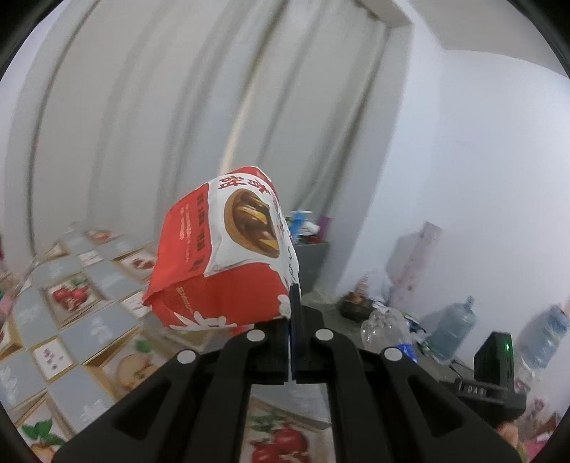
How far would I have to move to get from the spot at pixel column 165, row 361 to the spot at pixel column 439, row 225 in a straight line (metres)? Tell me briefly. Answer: 1.79 meters
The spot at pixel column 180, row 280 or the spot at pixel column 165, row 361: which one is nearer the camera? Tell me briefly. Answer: The spot at pixel column 180, row 280 is the nearer one.
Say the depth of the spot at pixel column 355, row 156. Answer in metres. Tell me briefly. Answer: I'd estimate 1.46 meters.
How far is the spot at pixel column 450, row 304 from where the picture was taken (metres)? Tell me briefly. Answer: Around 1.24 meters.
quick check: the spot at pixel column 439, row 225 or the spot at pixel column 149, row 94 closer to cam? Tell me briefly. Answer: Closer: the spot at pixel column 149, row 94
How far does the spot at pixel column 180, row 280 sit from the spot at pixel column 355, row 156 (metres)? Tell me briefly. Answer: approx 1.61 meters
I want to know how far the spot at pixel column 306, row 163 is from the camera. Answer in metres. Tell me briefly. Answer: Approximately 1.42 meters.
